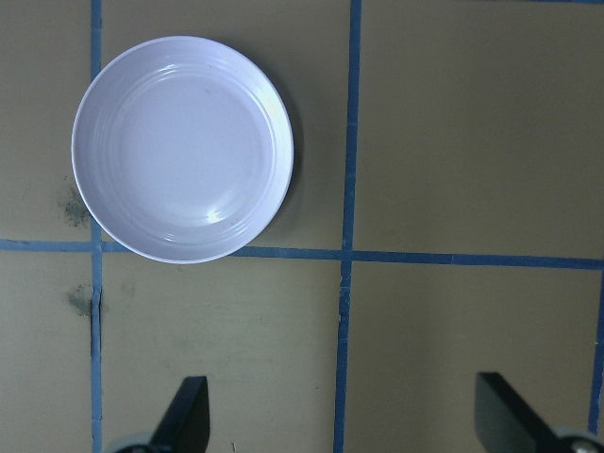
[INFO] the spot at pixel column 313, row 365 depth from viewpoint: 42.1 centimetres
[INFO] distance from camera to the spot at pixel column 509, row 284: 40.8 centimetres
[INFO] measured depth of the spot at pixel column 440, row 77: 39.8 centimetres
